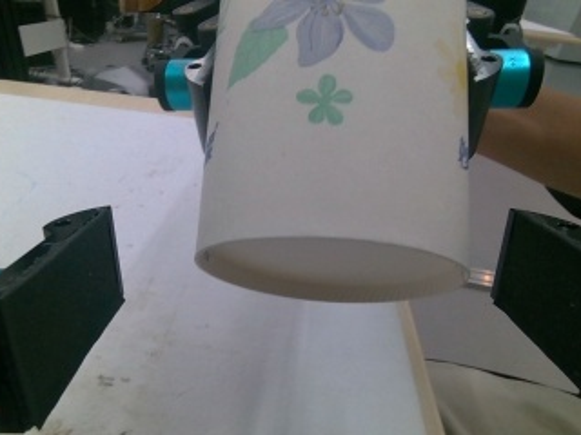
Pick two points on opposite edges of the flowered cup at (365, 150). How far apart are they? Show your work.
Physical span ≈ 6.1 cm
Endpoints: (206, 150), (465, 150)
Apparent span = 465 - 206 = 259 px
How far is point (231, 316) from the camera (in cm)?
24.5
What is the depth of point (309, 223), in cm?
7.8
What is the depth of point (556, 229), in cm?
8.2
